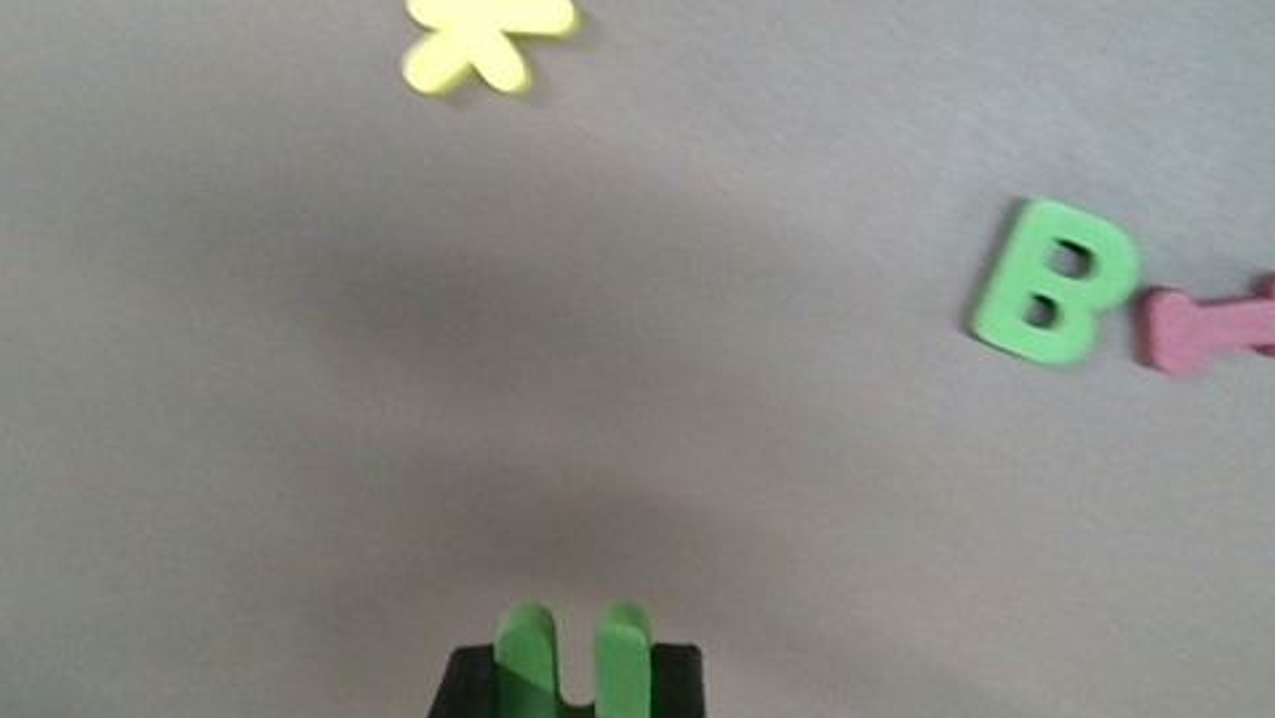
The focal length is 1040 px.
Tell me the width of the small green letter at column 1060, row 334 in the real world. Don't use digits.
Two centimetres
